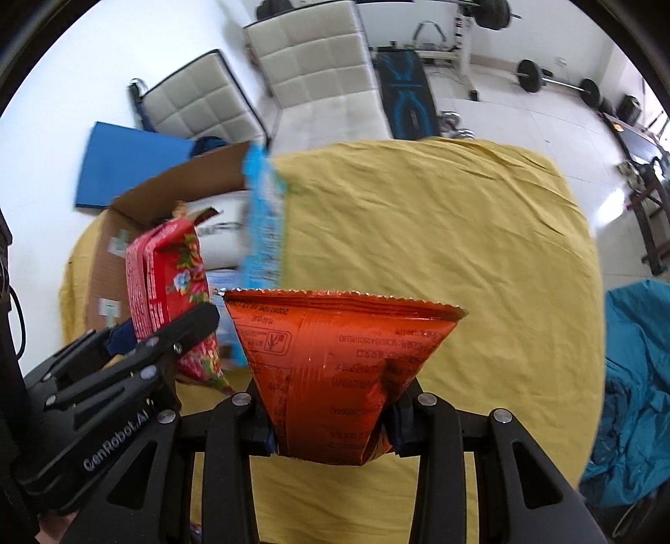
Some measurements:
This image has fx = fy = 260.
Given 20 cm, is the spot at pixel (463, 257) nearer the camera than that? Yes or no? no
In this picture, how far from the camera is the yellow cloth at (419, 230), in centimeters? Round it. Estimated at 30 cm.
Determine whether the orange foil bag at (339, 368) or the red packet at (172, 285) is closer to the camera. I'd say the orange foil bag.
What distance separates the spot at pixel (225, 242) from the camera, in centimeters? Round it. Looks like 30 cm.
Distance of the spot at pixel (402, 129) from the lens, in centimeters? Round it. The spot at pixel (402, 129) sits about 107 cm away.
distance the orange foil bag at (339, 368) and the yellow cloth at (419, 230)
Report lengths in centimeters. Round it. Somewhere around 27 cm.
